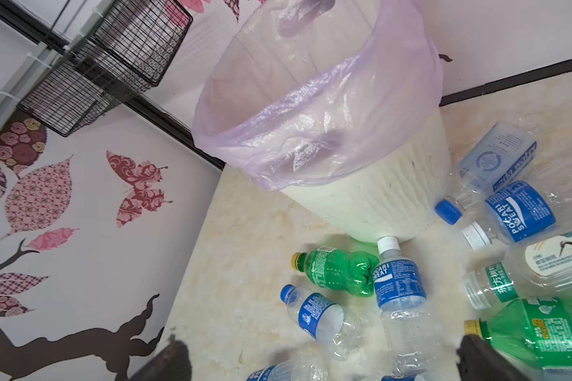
- grip width for the blue-capped bottle at pixel (328, 321): 5.6 centimeters
- the blue-capped bottle at pixel (328, 321) observed depth: 39.0 centimeters
- 3D dist the green label at pixel (554, 336) to the blue-capped bottle at pixel (328, 321): 25.0 centimeters
- approx. length of the blue-capped bottle at pixel (328, 321): 15.1 centimeters
